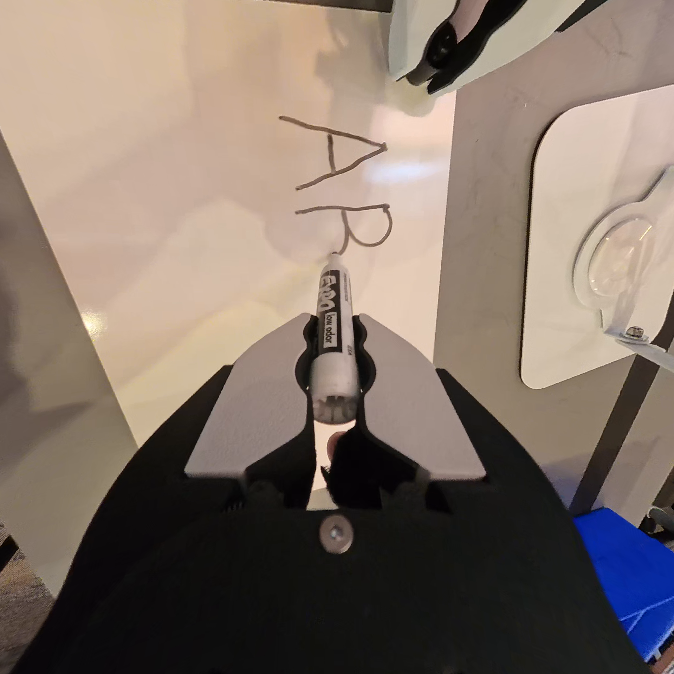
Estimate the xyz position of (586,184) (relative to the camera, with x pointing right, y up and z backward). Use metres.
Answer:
(0.186, 0.114, -0.210)

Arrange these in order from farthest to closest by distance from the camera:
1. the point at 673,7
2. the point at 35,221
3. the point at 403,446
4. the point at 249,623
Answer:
the point at 673,7, the point at 35,221, the point at 403,446, the point at 249,623

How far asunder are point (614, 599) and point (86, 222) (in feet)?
1.867

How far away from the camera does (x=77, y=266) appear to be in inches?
6.03

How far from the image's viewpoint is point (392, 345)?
0.347 feet

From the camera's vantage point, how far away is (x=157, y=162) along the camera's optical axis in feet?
0.477

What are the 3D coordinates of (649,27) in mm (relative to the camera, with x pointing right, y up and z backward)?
(202, 200, -182)

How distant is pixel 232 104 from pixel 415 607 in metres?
0.200

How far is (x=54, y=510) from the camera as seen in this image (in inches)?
7.98

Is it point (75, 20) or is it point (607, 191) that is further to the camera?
point (607, 191)

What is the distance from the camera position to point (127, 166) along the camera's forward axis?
143mm

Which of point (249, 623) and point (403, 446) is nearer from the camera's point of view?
point (249, 623)

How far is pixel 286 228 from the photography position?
17.3 cm

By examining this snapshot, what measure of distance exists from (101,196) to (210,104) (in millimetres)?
73

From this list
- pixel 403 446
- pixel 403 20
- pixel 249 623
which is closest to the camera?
pixel 249 623

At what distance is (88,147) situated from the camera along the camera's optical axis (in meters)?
0.137

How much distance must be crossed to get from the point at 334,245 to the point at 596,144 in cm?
20.2

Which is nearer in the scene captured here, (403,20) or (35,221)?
(403,20)

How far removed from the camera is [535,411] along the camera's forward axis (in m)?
0.297

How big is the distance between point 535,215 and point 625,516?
21.10 inches

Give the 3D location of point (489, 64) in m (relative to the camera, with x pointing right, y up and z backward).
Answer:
(0.072, 0.129, -0.133)

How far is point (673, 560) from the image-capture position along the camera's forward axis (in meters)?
0.339

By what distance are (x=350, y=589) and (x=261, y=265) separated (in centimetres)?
16.5
